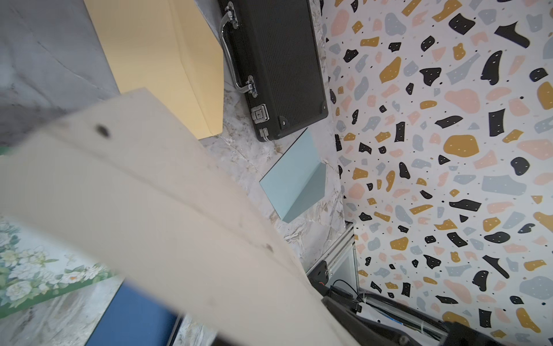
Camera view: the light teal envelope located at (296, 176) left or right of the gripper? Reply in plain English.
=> That's right.
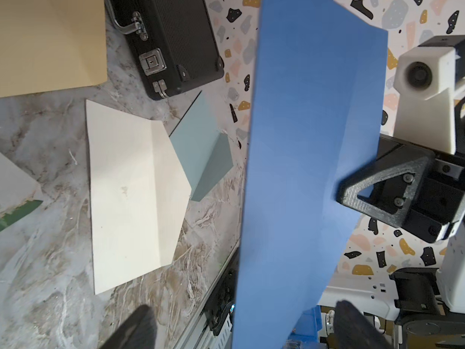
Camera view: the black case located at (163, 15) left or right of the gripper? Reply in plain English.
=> That's left.
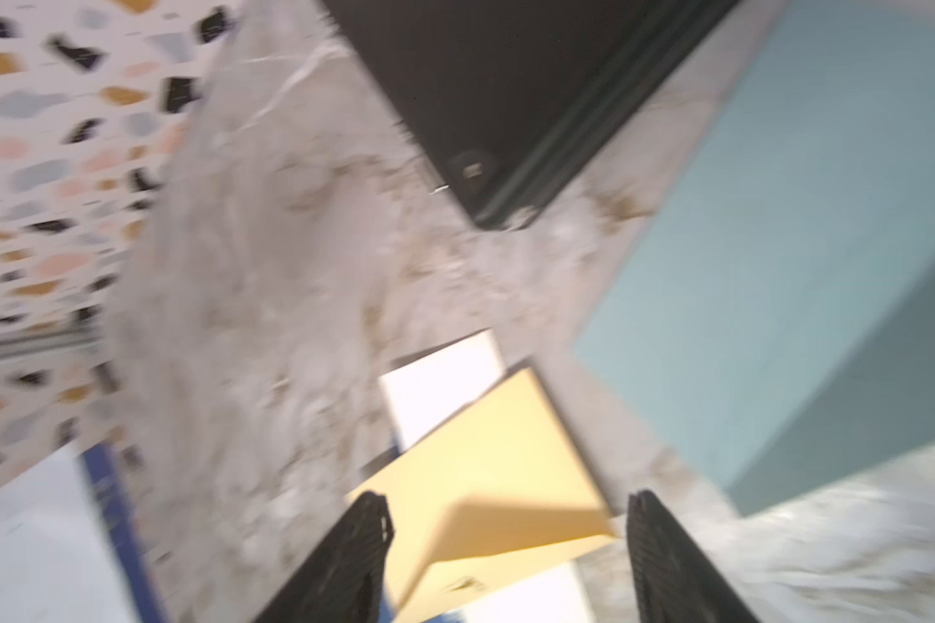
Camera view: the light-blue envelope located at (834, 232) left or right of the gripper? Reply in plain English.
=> That's right.
